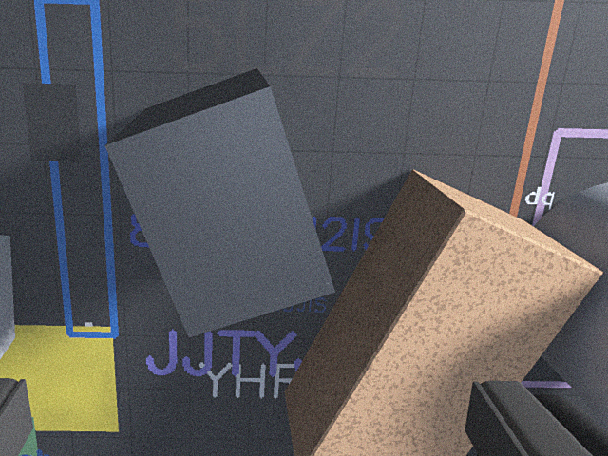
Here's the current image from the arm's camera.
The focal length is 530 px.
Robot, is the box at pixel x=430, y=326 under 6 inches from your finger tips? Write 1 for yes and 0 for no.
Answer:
1
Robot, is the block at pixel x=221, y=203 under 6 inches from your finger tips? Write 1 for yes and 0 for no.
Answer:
1
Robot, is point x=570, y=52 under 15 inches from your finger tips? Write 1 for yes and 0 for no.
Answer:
1
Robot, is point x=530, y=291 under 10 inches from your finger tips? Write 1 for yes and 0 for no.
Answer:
1
